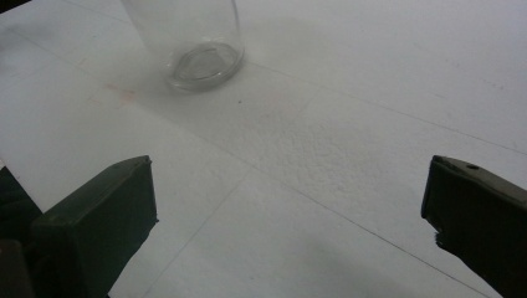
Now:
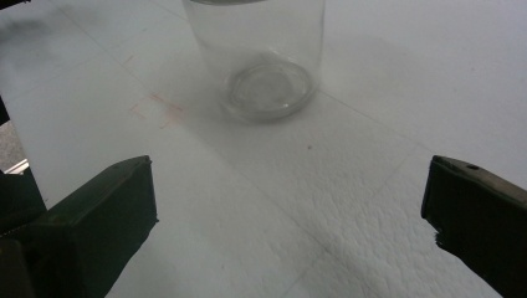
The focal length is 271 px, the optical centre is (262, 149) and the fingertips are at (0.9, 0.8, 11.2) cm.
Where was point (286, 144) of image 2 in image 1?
[221, 102]
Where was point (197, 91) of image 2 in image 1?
[146, 76]
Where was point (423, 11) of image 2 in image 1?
out of view
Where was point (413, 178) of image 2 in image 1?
[318, 109]
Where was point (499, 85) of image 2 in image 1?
[381, 39]
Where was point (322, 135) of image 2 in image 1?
[249, 92]
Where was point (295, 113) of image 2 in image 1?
[227, 80]
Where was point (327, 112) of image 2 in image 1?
[252, 75]
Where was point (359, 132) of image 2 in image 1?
[277, 85]
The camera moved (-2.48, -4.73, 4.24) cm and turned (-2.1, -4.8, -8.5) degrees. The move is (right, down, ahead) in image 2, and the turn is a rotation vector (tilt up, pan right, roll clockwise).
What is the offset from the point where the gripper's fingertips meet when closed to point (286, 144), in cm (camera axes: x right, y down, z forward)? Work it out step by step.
In image 1: (221, 102)
Lens distortion: small
Without the rotation = (221, 102) rotated by (2.1, 4.8, 8.5) degrees = (252, 88)
Shift in y = 88 - 144 = -56 px
Pixels from centre = 88 - 149 = -61 px
Depth = (focal length × move down - pixels from centre × move ahead) / shift = (271 × (-4.73) - (-61) × 4.24) / (-56) = (-1281.83 - (-258.64)) / (-56) = -1023.19 / (-56) = 18.3 cm
Right of the camera = (x - centre x) × depth / focal length = (286 - 262) × 18.3 / 271 = 1.6 cm
Down from the camera = (y - centre y) × depth / focal length = (144 - 149) × 18.3 / 271 = -0.3 cm
From the fingertips = (right, down, depth) - fingertips = (1.6, -0.3, 18.3) - (0.9, 0.8, 11.2) = (0.7, -1.1, 7.1) cm
Would the fingertips close on that exact spot? no
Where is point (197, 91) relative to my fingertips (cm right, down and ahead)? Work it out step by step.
In image 1: (146, 76)
Lens distortion: small
Without the rotation = (146, 76) rotated by (2.1, 4.8, 8.5) degrees = (183, 53)
Shift in y = 53 - 91 = -38 px
Pixels from centre = 53 - 149 = -96 px
Depth = (focal length × move down - pixels from centre × move ahead) / shift = (271 × (-4.73) - (-96) × 4.24) / (-38) = (-1281.83 - (-407.04)) / (-38) = -874.79 / (-38) = 23.0 cm
Right of the camera = (x - centre x) × depth / focal length = (197 - 262) × 23.0 / 271 = -5.5 cm
Down from the camera = (y - centre y) × depth / focal length = (91 - 149) × 23.0 / 271 = -4.9 cm
From the fingertips = (right, down, depth) - fingertips = (-5.5, -4.9, 23.0) - (0.9, 0.8, 11.2) = (-6.4, -5.7, 11.8) cm
Would the fingertips close on that exact spot? no
